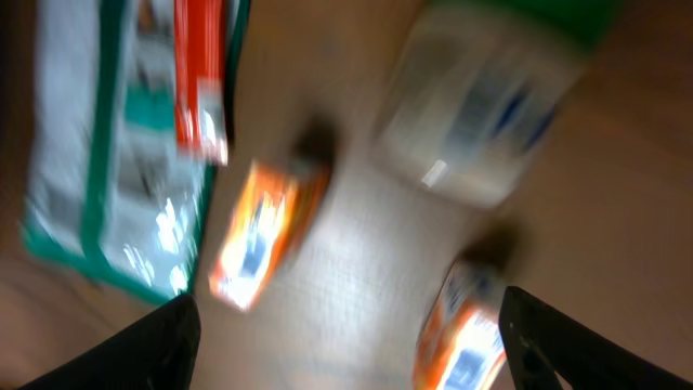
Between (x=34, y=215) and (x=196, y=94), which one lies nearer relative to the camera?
(x=196, y=94)

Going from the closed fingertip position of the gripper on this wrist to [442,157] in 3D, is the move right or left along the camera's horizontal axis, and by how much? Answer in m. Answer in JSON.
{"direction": "right", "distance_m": 0.036}

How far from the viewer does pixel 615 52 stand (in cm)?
16.1

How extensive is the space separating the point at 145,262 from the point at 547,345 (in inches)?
9.80

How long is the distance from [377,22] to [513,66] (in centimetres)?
9.1

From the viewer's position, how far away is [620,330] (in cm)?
18.9

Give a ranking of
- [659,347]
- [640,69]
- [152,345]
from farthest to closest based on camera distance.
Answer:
[659,347], [640,69], [152,345]

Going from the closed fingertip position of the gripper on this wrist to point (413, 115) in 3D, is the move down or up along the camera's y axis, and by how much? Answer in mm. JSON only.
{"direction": "up", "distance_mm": 63}

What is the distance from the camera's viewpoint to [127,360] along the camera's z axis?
0.214 feet

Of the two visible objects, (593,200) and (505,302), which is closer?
(505,302)

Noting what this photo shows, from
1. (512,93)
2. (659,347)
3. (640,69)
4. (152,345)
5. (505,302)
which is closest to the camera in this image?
(152,345)

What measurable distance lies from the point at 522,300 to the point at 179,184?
0.663ft

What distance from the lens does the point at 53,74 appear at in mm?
225

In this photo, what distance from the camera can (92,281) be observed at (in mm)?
280

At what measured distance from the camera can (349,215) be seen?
212 millimetres

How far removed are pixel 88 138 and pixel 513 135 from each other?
0.248m

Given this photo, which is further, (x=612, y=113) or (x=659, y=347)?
(x=659, y=347)

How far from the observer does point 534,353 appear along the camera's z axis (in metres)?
0.080

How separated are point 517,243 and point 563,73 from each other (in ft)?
0.340

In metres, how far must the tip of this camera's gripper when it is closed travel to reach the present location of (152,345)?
0.046

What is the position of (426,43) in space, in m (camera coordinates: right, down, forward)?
(0.029, -0.053, 0.124)

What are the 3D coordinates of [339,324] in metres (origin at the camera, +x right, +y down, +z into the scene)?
(-0.003, 0.087, 0.233)

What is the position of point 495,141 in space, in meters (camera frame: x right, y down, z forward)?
(0.054, -0.018, 0.124)

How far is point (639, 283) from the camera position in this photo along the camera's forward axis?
18.2cm

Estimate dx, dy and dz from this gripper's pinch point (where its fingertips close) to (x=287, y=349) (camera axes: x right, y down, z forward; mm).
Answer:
(-39, 76, 153)

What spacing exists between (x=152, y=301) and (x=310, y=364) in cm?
12.4

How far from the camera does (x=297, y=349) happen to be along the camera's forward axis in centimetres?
24.6
